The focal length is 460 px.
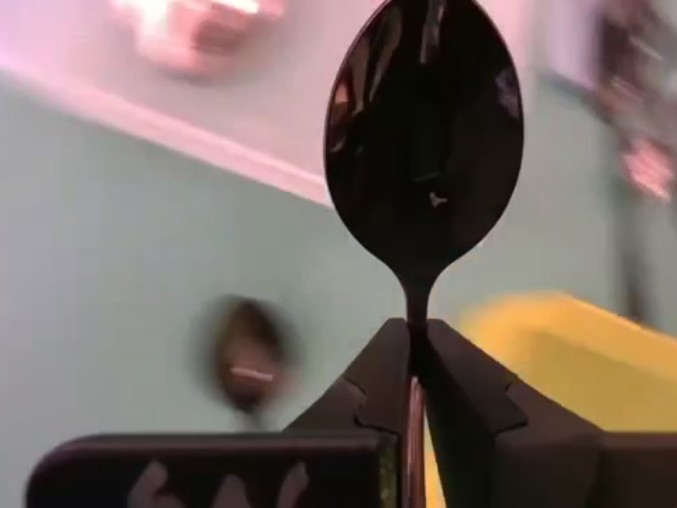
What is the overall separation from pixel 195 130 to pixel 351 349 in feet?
0.41

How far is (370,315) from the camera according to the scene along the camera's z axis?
221 millimetres

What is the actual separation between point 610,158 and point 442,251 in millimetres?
209

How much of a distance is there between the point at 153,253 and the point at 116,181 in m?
0.04

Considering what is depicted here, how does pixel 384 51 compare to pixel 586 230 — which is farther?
pixel 586 230

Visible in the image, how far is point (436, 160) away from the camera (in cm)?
8.9

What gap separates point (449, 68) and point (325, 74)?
0.15 m

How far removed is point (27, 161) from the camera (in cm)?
20.3

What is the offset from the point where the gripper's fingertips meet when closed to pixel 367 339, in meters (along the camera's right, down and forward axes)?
(-0.004, 0.021, 0.112)

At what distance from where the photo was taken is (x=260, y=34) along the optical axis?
21.9cm

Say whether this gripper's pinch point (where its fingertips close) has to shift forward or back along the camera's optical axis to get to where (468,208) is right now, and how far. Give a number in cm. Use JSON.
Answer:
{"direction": "back", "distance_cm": 1.8}

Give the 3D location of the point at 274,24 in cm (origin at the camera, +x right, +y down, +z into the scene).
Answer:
(-3.0, -10.9, 22.0)

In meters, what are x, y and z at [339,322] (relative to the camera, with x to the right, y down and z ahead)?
(0.001, 0.033, 0.219)

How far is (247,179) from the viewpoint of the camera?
216 mm

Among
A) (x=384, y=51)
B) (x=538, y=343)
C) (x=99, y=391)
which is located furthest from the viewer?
(x=538, y=343)

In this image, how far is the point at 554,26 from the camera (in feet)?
0.78

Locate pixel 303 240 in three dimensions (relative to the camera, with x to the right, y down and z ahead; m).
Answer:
(-0.016, -0.006, 0.218)

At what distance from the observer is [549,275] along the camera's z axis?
0.24 metres

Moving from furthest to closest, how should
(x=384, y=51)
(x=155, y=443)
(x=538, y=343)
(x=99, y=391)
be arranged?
1. (x=538, y=343)
2. (x=99, y=391)
3. (x=384, y=51)
4. (x=155, y=443)

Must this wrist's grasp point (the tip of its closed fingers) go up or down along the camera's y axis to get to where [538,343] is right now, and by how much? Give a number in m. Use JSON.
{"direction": "down", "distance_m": 0.027}

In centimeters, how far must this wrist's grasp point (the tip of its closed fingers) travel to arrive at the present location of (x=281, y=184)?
12.9

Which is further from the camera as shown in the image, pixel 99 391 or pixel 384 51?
pixel 99 391

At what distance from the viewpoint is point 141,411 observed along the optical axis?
0.667 feet

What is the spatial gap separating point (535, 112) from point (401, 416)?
0.740ft

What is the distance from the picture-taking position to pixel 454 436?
0.240ft

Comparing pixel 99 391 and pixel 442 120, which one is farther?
pixel 99 391

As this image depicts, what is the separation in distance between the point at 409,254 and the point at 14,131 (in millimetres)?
194
